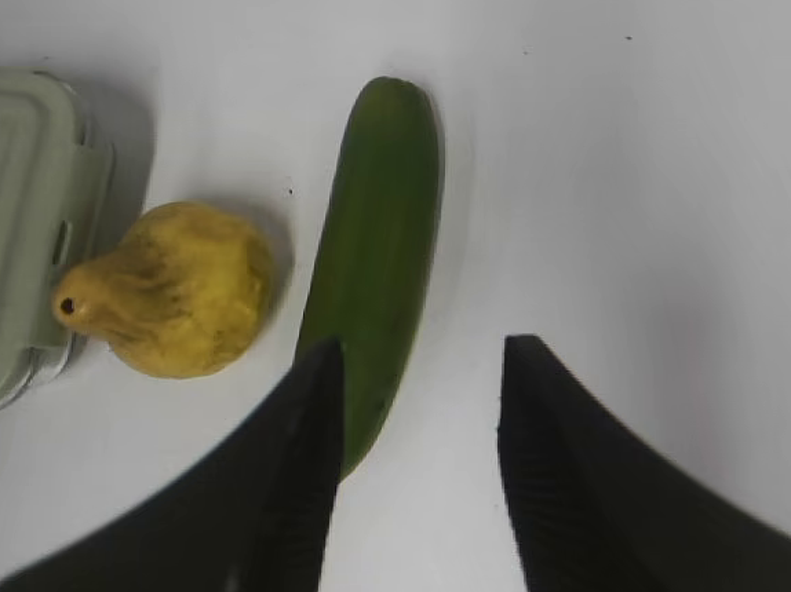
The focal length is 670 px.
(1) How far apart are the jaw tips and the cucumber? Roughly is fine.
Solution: about 16 cm
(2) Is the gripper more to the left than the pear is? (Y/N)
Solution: N
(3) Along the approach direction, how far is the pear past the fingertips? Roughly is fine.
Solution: about 13 cm
